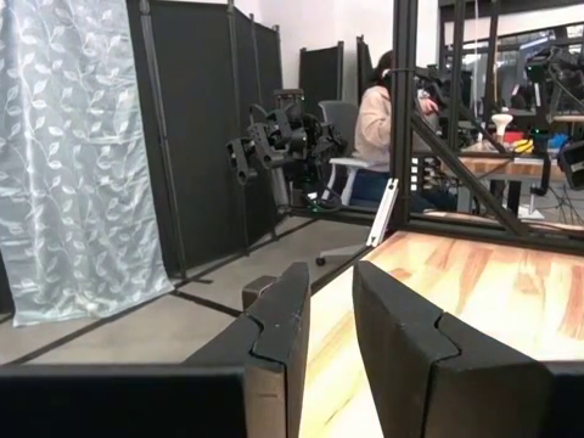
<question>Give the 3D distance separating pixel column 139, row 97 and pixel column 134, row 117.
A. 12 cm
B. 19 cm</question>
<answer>A</answer>
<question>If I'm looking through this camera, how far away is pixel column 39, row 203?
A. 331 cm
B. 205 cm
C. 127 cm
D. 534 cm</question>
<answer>B</answer>
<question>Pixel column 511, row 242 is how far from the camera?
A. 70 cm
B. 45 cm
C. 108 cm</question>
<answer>A</answer>
